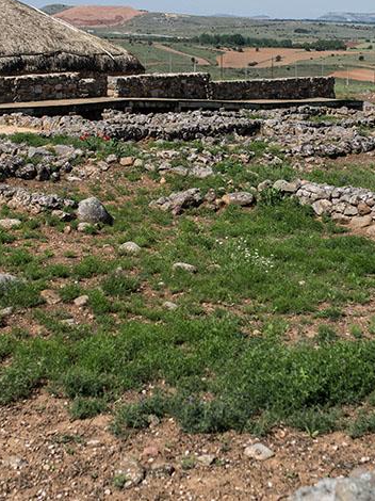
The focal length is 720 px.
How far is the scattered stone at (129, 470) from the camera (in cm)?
577.3
